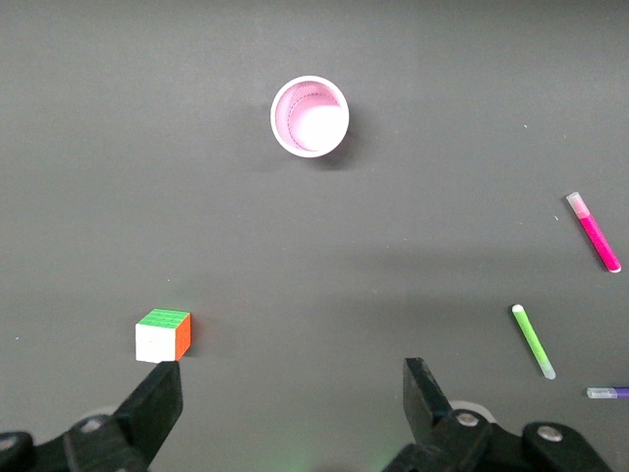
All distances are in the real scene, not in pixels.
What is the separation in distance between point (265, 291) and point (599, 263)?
490 mm

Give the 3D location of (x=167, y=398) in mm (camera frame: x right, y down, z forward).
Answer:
(-55, 58, 138)

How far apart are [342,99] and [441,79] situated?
0.16m

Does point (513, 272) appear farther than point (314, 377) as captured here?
No

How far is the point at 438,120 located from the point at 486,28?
0.412ft

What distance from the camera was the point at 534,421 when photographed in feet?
1.99

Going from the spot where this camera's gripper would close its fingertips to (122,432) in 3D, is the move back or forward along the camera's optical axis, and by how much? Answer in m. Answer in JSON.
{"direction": "back", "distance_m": 0.056}

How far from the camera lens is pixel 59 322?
63.1 centimetres

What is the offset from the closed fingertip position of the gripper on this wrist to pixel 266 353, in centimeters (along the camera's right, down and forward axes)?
(-7.2, 12.1, 45.1)

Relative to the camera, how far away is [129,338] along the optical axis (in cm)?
62.8

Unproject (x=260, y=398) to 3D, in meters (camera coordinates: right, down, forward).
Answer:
(-0.095, 0.265, 0.636)

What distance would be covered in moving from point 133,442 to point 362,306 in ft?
1.60

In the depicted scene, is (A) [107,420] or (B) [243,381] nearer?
(A) [107,420]

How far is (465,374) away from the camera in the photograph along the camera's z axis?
597 mm

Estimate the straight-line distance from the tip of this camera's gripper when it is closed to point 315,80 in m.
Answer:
0.36

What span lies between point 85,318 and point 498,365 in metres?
0.67

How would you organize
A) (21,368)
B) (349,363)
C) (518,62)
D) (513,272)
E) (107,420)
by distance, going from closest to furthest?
(107,420) < (518,62) < (513,272) < (349,363) < (21,368)

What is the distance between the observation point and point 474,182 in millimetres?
531

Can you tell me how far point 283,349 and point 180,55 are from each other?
1.508ft

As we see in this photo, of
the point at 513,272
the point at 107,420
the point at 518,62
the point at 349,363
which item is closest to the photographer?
the point at 107,420

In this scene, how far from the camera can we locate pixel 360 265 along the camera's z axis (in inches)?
22.43

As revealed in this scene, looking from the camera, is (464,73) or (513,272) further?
(513,272)

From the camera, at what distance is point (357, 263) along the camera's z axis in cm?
56.9

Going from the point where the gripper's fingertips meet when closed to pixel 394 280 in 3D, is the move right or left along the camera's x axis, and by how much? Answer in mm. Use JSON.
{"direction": "right", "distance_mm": 126}

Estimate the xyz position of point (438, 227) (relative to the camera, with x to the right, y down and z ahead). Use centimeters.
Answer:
(17.5, -1.8, 54.8)

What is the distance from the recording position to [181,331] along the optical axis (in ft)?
1.91

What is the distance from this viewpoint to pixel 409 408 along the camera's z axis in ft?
0.46
